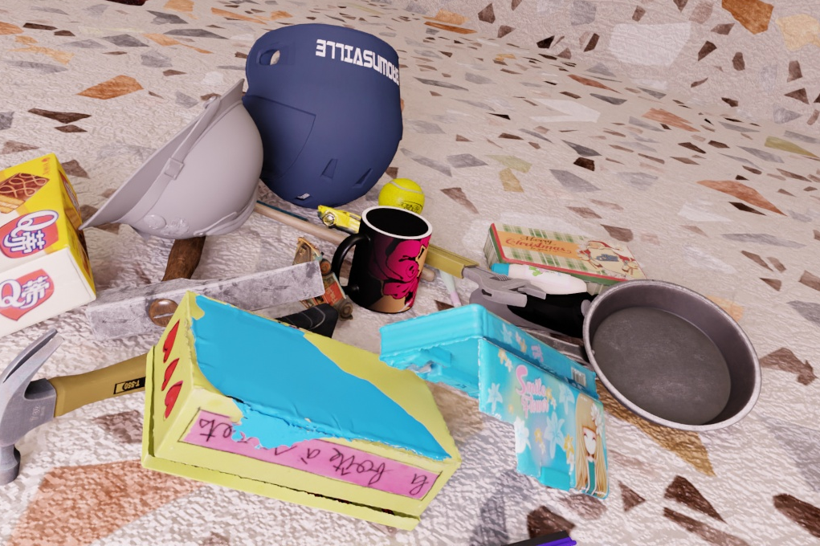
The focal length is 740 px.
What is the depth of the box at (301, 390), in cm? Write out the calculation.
Edge pixels: (146, 377), (459, 452)
Actual span ≈ 24.1 cm
Span in pixels = √((459 - 146)² + (452 - 377)²) = 322 px
Distance from the camera = focal length · actual span / span in pixels = 740 · 24.1 / 322 = 55.4 cm
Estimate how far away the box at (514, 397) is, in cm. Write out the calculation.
Edge pixels: (379, 329), (608, 464)
Actual span ≈ 21.7 cm
Span in pixels = √((608 - 379)² + (464 - 329)²) = 266 px
Distance from the camera = focal length · actual span / span in pixels = 740 · 21.7 / 266 = 60.4 cm
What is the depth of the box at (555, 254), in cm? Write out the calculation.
Edge pixels: (484, 245), (645, 276)
Actual span ≈ 22.2 cm
Span in pixels = √((645 - 484)² + (276 - 245)²) = 164 px
Distance from the camera = focal length · actual span / span in pixels = 740 · 22.2 / 164 = 100.2 cm
